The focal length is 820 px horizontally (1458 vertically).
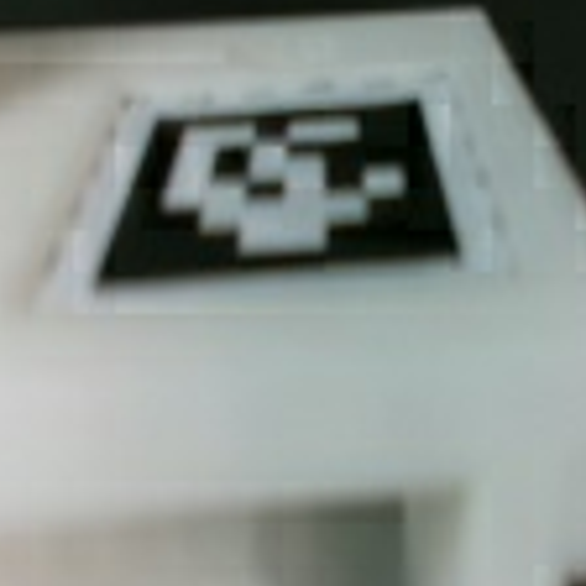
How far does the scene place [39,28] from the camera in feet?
0.425

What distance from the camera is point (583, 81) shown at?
0.414 ft

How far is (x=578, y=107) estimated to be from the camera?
5.01 inches

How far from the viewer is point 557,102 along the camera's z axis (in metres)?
0.127

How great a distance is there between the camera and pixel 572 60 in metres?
0.126

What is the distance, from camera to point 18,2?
0.129m

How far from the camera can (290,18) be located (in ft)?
0.412
